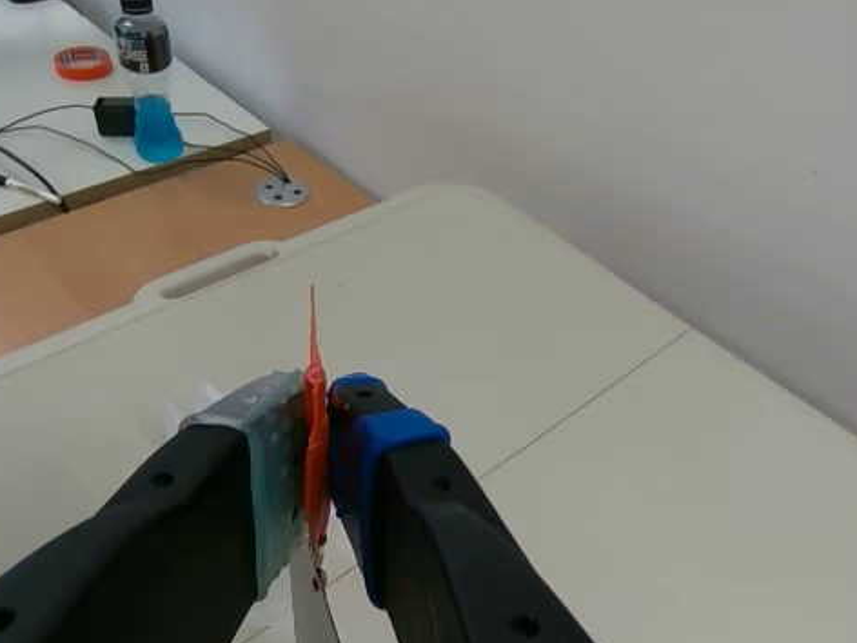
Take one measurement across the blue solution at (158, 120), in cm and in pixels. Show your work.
Actual span ≈ 9.6 cm
Endpoints: (158, 95), (158, 162)
Span in pixels = 162 − 95 = 67 px
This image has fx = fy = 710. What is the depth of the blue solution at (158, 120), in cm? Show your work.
Distance = focal length × actual span ÷ span in pixels = 710 × 9.6 ÷ 67 = 101.7 cm
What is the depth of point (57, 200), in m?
0.98
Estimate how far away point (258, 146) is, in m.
1.14
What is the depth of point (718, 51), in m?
0.59
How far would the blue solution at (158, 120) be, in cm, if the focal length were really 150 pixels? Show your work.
Distance = focal length × actual span ÷ span in pixels = 150 × 9.6 ÷ 67 = 21.5 cm
